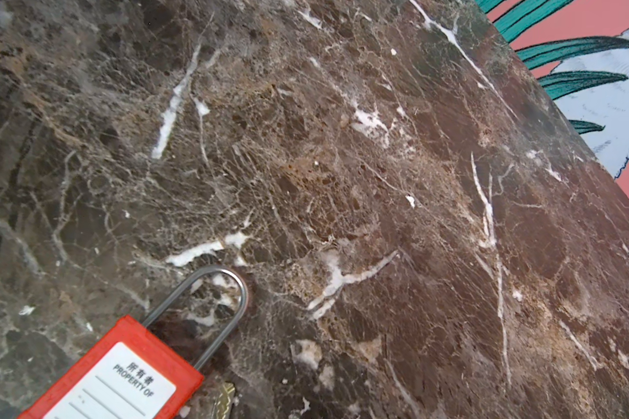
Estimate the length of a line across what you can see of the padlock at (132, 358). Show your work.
True size ≈ 3.8 cm
Edge pixels: (103, 335), (186, 401)
Size in the image = √((186 − 103)² + (401 − 335)²) = 106 px
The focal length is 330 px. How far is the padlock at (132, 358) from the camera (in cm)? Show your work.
Depth = focal length × true size ÷ size in the image = 330 × 3.8 ÷ 106 = 11.8 cm
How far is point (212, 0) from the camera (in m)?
0.226
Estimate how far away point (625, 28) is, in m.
0.331
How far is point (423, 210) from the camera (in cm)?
23.5
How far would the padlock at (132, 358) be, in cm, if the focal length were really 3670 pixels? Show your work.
Depth = focal length × true size ÷ size in the image = 3670 × 3.8 ÷ 106 = 131.6 cm
